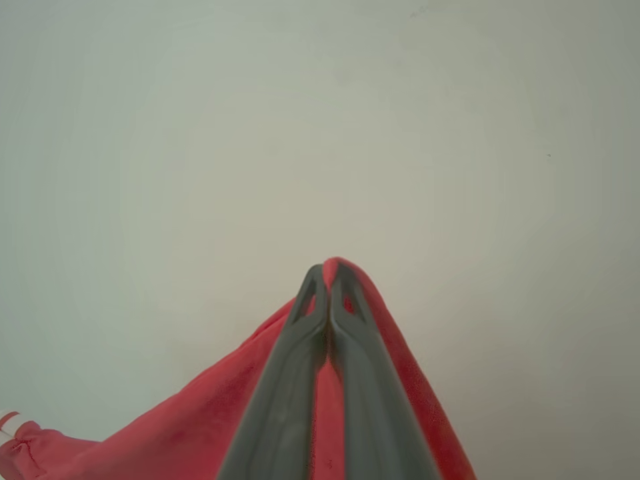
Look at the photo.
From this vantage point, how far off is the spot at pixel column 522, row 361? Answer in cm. The camera is 26.9cm from the spot at pixel column 522, row 361.
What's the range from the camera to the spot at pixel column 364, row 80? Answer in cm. It's 35.4cm away.
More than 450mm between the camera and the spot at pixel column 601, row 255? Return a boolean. False
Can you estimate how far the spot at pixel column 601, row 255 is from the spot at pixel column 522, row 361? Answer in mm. Roughly 109mm in a straight line.
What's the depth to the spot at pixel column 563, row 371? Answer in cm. Close to 25.5cm.
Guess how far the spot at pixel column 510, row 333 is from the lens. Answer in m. About 0.269m from the camera.
